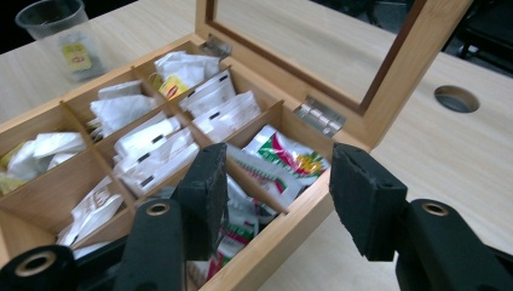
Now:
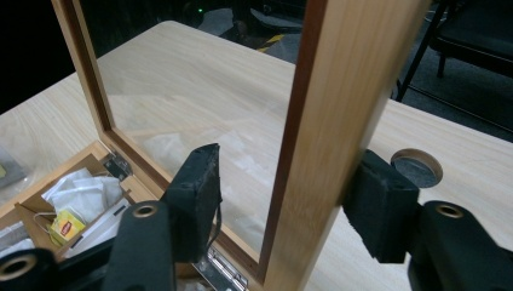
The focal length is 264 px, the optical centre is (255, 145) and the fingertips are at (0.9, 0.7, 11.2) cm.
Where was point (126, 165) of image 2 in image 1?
[224, 50]
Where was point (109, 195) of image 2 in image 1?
[208, 72]
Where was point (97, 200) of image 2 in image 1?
[199, 73]
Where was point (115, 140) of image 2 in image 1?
[216, 27]
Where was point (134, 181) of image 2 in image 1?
[234, 61]
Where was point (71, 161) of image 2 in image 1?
[174, 44]
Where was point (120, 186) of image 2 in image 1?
[220, 63]
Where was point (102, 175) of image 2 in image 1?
[202, 55]
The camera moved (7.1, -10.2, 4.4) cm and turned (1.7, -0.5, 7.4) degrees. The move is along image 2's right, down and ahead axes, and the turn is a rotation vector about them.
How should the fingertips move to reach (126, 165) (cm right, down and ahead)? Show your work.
Match in image 1: (224, 50)
Lens distortion: small
Corrected for the turn = (224, 50) rotated by (-1.7, 0.5, -7.4) degrees = (215, 63)
Shift in y = 63 − 165 = -102 px
Pixels from centre = 63 − 145 = -82 px
Depth = (focal length × move down − pixels from centre × move ahead) ÷ shift = (264 × (-10.2) − (-82) × 4.4) ÷ (-102) = (-2692.8 − (-360.8)) ÷ (-102) = -2332 ÷ (-102) = 22.9 cm
Right of the camera ≈ -11.3 cm
Down from the camera ≈ 1.8 cm
From the fingertips = (right, down, depth) − fingertips = (-11.3, 1.8, 22.9) − (0.9, 0.7, 11.2) = (-12.2, 1.1, 11.7) cm
Would the fingertips close on that exact spot? no
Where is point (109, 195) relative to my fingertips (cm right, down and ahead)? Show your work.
Match in image 1: (208, 72)
Lens distortion: small
Corrected for the turn = (208, 72) rotated by (-1.7, 0.5, -7.4) degrees = (202, 87)
Shift in y = 87 − 195 = -108 px
Pixels from centre = 87 − 145 = -58 px
Depth = (focal length × move down − pixels from centre × move ahead) ÷ shift = (264 × (-10.2) − (-58) × 4.4) ÷ (-108) = (-2692.8 − (-255.2)) ÷ (-108) = -2437.6 ÷ (-108) = 22.6 cm
Right of the camera ≈ -12.7 cm
Down from the camera ≈ 4.4 cm
From the fingertips = (right, down, depth) − fingertips = (-12.7, 4.4, 22.6) − (0.9, 0.7, 11.2) = (-13.6, 3.7, 11.4) cm
Would the fingertips close on that exact spot? no
